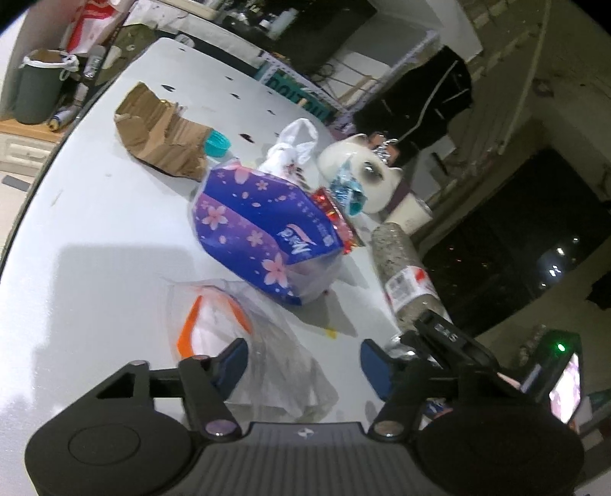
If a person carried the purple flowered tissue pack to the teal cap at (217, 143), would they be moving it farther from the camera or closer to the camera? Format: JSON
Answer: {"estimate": "farther"}
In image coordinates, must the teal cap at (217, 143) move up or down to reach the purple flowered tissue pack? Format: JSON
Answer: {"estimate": "down"}
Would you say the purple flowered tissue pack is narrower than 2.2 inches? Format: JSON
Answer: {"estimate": false}
